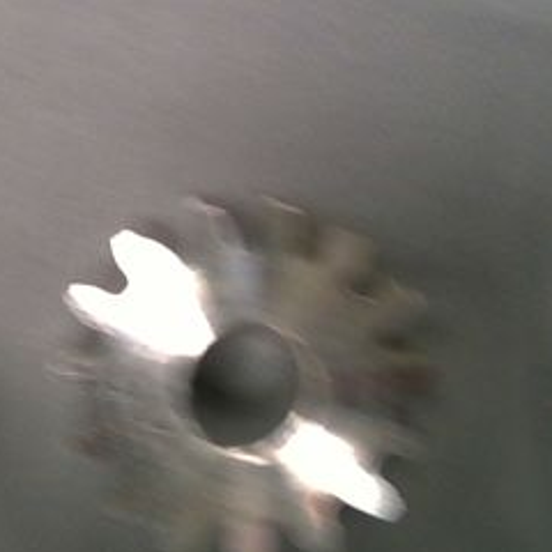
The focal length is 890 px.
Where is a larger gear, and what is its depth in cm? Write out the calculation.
Location: (249, 373)
Endpoints: (87, 391), (424, 379)
Apparent span = sqrt((424 - 87)**2 + (391 - 379)**2) = 337 px
Actual span ~ 4.8 cm
Depth = focal length * actual span / apparent span = 890 * 4.8 / 337 = 12.7 cm
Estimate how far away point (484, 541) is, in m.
0.132
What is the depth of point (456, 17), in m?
0.129
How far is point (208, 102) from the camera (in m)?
0.127
